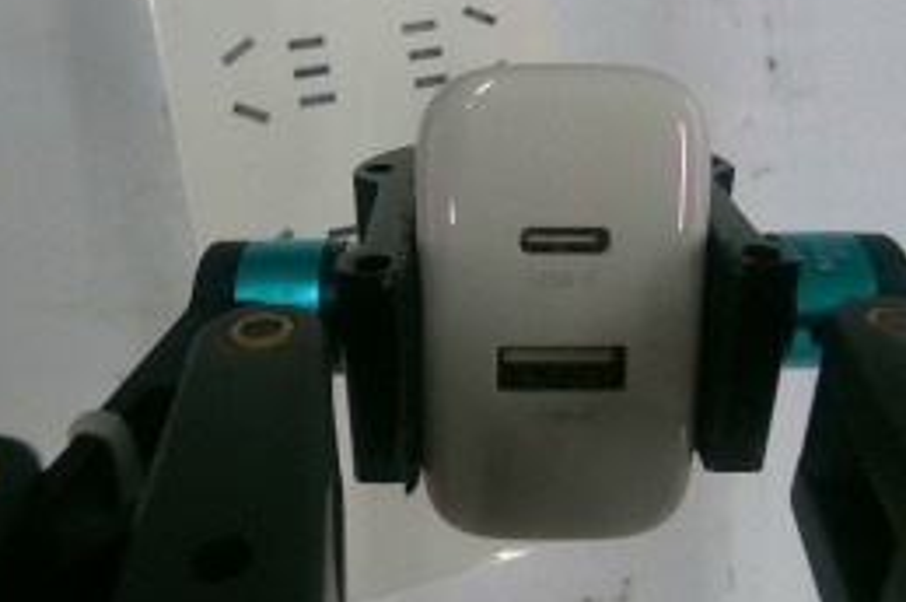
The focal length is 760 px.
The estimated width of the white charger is three centimetres.
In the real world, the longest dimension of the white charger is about six centimetres.
